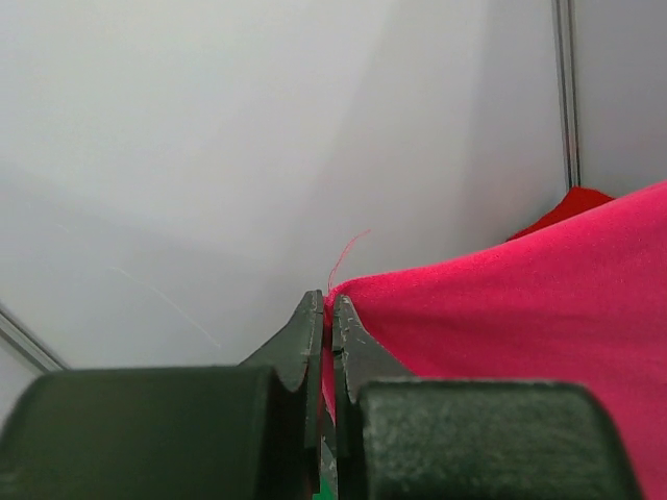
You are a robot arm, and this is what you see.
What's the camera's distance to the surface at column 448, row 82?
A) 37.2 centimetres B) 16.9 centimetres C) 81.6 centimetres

C

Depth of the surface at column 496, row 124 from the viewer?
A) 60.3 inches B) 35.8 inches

B

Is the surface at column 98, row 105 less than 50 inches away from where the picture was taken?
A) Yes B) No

A

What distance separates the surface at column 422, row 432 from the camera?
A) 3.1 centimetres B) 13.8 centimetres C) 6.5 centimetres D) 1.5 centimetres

A

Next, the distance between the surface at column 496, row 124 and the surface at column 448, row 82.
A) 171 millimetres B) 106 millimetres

A

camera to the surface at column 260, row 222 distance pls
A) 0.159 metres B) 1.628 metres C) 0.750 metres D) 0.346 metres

C

